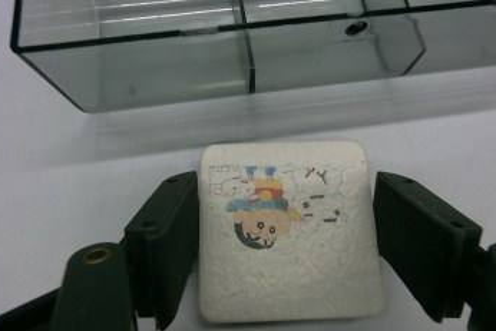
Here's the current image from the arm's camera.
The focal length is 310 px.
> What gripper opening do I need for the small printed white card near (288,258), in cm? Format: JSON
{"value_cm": 5.0}
